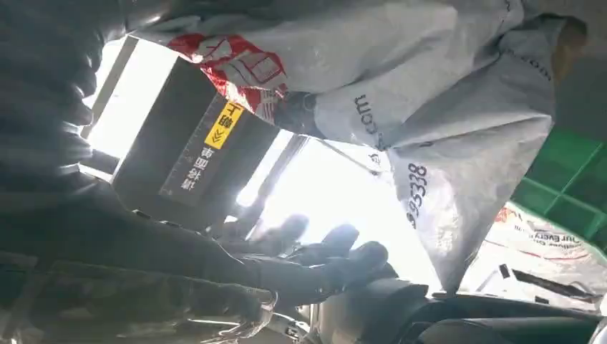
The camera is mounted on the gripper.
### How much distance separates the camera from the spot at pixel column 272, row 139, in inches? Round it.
16 in.

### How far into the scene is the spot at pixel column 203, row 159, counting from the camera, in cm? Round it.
37 cm.

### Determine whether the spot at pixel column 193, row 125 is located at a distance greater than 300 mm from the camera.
Yes.

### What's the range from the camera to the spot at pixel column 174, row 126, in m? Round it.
0.35 m.

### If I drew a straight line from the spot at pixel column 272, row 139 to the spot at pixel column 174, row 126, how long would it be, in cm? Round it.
12 cm.

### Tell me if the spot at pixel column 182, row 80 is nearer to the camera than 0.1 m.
No.

